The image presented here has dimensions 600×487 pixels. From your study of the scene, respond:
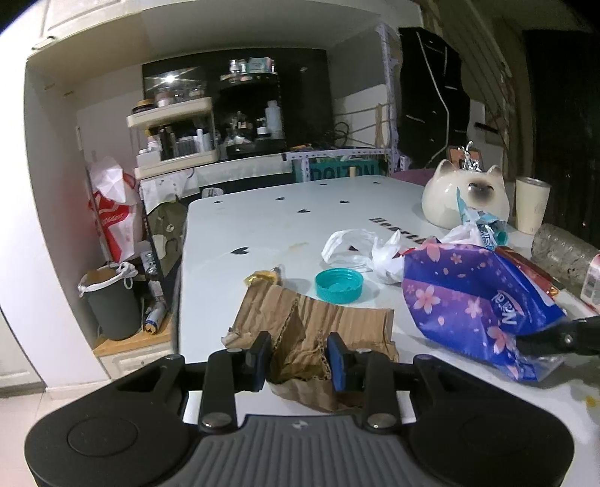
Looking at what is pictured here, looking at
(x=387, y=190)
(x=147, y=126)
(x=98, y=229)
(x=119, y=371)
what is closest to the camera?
(x=387, y=190)

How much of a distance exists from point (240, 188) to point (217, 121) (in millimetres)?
297

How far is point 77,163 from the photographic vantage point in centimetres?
98.6

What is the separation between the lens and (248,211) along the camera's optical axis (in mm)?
634

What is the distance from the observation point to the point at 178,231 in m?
0.995

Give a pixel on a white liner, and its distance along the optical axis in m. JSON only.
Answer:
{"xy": [107, 284], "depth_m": 0.903}

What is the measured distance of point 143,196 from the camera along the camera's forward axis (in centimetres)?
89.6

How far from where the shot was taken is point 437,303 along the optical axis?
17.3 cm

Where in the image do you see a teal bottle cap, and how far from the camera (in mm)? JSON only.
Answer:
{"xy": [338, 286], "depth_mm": 291}

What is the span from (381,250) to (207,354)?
0.659ft

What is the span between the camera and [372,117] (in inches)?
41.89

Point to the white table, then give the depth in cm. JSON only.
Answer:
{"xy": [270, 232], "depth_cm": 48.2}

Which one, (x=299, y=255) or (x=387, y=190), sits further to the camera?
(x=387, y=190)

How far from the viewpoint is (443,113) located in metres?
0.971

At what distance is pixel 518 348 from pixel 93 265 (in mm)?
1515

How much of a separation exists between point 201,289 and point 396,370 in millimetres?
275

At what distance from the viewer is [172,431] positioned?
0.052 meters

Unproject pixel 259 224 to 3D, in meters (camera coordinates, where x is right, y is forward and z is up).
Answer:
(-0.078, 0.530, 0.094)

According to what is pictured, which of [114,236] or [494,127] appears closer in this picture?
[114,236]

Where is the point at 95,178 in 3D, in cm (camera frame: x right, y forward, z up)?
(-85.1, 88.9, 39.9)
